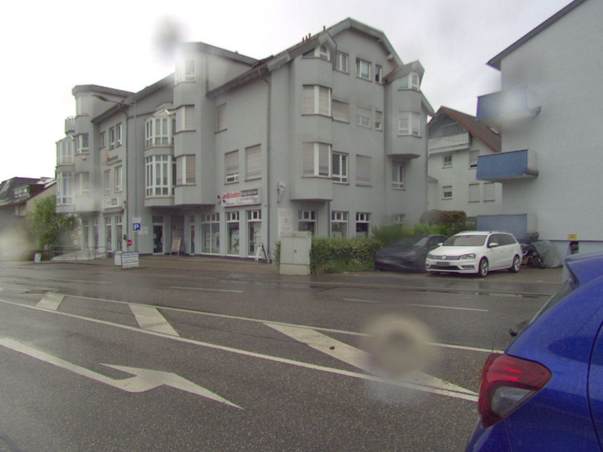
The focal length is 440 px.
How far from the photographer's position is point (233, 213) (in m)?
24.4

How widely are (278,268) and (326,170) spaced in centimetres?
573

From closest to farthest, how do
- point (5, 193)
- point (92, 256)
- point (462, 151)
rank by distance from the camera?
1. point (92, 256)
2. point (462, 151)
3. point (5, 193)

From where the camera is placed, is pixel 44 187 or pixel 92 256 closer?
pixel 92 256

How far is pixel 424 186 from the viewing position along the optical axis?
101 feet

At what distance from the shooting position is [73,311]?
9019 millimetres

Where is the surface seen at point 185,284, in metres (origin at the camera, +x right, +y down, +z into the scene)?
(-3.87, 1.88, 14.45)

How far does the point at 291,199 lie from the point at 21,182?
6427 centimetres

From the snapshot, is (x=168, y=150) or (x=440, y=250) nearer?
(x=440, y=250)

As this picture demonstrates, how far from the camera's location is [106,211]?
3044cm

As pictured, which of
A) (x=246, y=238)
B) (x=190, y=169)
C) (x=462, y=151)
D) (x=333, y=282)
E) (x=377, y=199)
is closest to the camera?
(x=333, y=282)

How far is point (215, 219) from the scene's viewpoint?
84.5 ft

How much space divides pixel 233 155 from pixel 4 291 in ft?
45.4

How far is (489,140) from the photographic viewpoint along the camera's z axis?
39438 millimetres

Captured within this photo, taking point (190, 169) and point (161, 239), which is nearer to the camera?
point (190, 169)

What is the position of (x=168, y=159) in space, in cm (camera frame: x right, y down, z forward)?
(-806, -393, 2640)

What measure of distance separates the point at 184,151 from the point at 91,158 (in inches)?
418

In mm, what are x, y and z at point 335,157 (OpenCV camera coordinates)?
(1977, -3987, 27054)

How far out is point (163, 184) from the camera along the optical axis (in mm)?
26469

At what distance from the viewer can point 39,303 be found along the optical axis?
10264 mm

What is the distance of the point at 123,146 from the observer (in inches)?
1106

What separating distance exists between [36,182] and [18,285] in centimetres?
6493

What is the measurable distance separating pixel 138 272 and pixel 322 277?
9984mm
